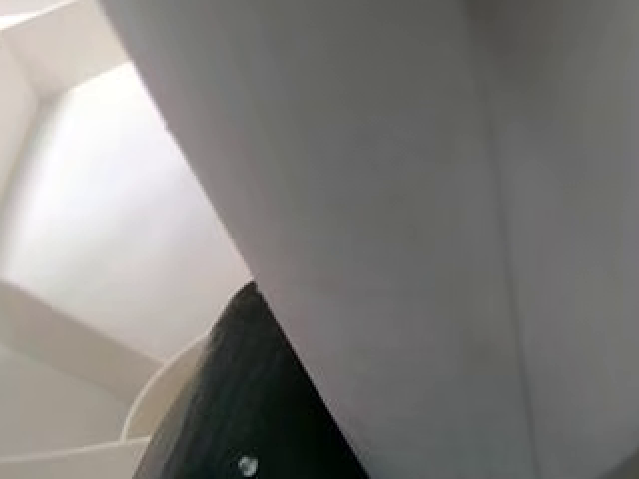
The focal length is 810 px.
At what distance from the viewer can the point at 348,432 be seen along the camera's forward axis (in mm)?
69

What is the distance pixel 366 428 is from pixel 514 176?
0.97 inches

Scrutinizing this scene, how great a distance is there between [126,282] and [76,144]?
2.65 inches

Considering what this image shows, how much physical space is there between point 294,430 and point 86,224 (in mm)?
188

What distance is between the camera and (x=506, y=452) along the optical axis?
0.06 meters

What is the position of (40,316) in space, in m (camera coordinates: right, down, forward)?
(-0.067, 0.018, 0.210)

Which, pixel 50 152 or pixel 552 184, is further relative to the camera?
pixel 50 152

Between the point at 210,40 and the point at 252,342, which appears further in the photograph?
the point at 252,342

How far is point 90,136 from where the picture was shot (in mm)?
271

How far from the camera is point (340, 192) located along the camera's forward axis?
55 millimetres

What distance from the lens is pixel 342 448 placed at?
2.79 inches

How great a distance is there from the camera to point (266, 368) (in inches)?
2.68

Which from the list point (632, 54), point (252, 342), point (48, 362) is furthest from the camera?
point (48, 362)

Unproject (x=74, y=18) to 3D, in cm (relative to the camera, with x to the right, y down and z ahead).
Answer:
(-8.9, -8.2, 30.6)

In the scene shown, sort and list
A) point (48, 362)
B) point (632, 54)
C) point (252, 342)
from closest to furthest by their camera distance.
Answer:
1. point (632, 54)
2. point (252, 342)
3. point (48, 362)

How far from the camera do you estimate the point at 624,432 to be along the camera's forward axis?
6.1 centimetres

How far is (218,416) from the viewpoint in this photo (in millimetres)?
65

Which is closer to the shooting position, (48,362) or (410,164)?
(410,164)

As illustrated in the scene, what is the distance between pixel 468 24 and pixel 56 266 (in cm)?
20.3

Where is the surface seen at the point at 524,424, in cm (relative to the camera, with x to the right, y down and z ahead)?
(1.5, 1.3, 5.8)

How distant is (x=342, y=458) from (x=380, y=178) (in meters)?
0.03

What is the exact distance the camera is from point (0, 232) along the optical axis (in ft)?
0.81
